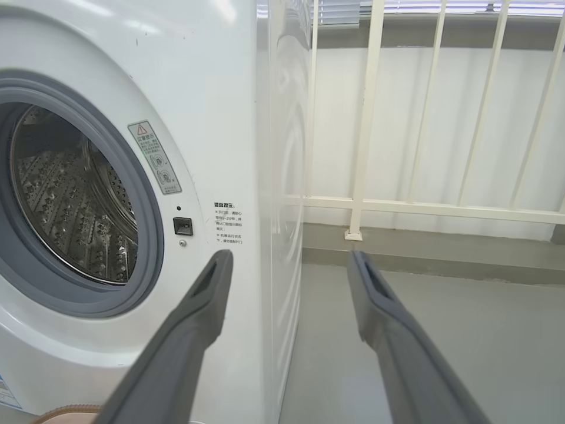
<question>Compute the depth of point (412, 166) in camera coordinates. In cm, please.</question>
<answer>127.7 centimetres</answer>
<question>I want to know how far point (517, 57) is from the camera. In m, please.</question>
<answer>1.084 metres</answer>
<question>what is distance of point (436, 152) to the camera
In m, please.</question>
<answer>1.232 metres</answer>
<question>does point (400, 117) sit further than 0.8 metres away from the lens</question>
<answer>yes</answer>
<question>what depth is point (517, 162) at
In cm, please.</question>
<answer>117.7 centimetres</answer>
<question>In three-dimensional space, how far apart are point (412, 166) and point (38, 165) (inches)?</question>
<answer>50.4 inches</answer>
